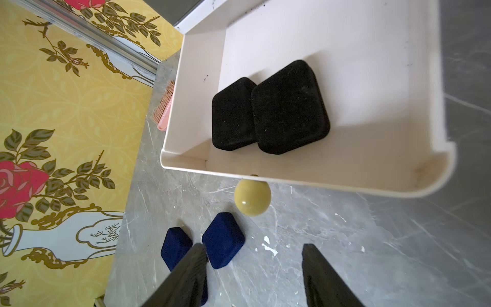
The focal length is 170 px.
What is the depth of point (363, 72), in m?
0.122
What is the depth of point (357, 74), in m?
0.125
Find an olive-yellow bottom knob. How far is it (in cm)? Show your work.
Location: (253, 192)
Endpoints: (234, 195), (270, 200)
Size in the image = √((270 − 234)² + (200 − 195)²) = 36 px
True size ≈ 2.9 cm
Distance from the camera = focal length × true size / size in the image = 170 × 2.9 / 36 = 13.7 cm
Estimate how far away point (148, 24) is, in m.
0.496
